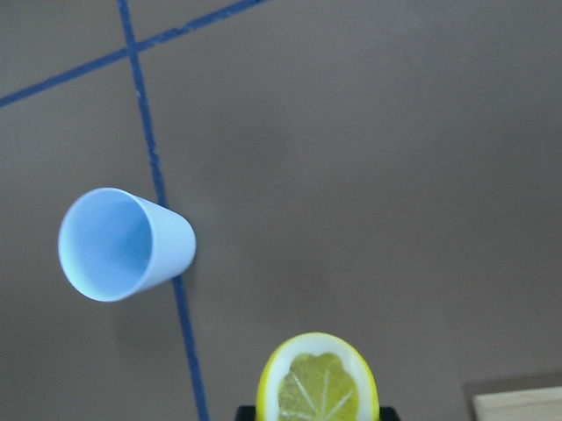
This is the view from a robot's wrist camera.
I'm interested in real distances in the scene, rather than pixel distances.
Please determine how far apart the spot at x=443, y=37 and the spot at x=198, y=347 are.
The distance is about 0.321 m.
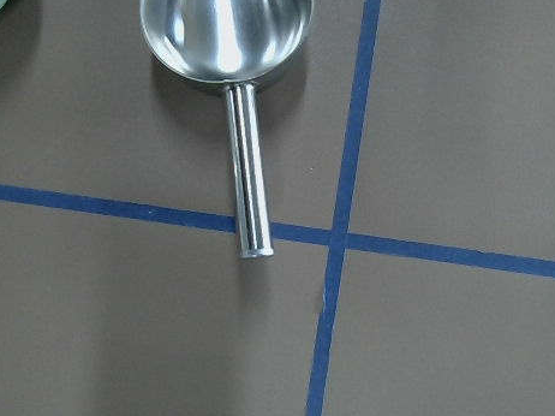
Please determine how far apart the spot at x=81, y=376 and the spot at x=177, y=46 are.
The distance is about 0.209 m.
